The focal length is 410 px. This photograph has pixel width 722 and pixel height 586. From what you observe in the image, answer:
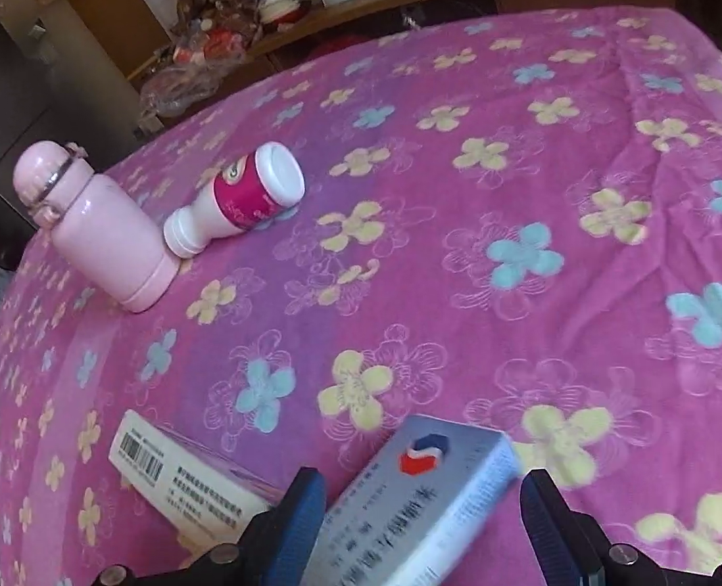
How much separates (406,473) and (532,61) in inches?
14.21

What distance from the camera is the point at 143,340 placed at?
282 millimetres

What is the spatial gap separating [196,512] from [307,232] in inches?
7.23

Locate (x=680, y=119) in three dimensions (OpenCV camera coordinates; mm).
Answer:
(212, -137, 199)

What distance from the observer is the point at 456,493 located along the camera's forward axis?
9.9 cm

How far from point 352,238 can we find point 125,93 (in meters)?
2.029

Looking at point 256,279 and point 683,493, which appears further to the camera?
point 256,279

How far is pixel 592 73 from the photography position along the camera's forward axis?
266 mm

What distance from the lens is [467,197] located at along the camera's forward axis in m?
0.221

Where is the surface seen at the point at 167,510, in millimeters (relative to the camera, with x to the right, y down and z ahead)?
(-75, 75, 121)

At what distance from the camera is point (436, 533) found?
0.302 ft

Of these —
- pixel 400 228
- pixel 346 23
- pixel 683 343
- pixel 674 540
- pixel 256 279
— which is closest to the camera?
pixel 674 540

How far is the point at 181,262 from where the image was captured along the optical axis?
31.6 centimetres

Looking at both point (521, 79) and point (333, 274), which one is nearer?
point (333, 274)

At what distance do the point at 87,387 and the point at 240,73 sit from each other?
1180 millimetres

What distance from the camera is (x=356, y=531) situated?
0.343ft

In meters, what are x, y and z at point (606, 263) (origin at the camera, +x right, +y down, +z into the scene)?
(0.111, -0.018, 0.161)

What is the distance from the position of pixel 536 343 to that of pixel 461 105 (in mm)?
219

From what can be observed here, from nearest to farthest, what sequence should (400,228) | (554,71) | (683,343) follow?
(683,343) → (400,228) → (554,71)

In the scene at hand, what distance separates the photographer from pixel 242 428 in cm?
19.1

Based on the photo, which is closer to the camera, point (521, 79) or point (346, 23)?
point (521, 79)

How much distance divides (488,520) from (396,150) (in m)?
0.244

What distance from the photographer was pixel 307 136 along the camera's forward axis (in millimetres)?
355
